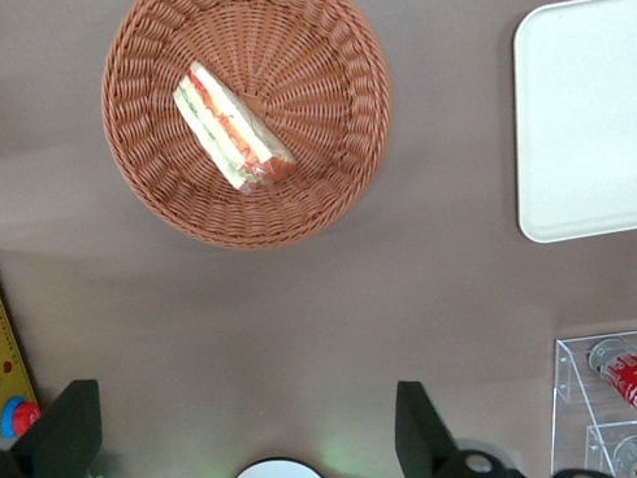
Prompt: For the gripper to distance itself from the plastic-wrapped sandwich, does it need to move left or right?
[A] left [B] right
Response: [B] right

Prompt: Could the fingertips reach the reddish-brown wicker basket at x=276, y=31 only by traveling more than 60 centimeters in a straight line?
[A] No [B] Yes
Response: [A] No

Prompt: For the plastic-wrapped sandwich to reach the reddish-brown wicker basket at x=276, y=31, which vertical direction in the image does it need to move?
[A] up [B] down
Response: [A] up

